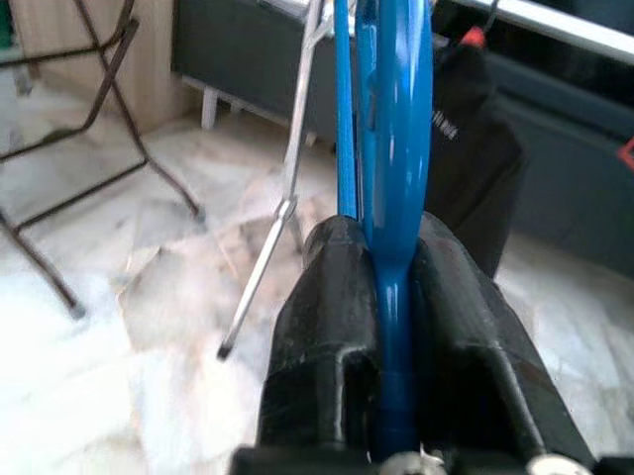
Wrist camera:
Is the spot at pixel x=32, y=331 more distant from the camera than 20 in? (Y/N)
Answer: Y
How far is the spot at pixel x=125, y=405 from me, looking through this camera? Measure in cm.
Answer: Around 81.8 cm
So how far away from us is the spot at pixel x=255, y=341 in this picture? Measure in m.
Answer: Around 1.006 m
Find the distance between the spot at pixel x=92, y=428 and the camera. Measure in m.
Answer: Around 0.774 m
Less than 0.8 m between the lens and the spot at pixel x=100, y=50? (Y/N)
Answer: N
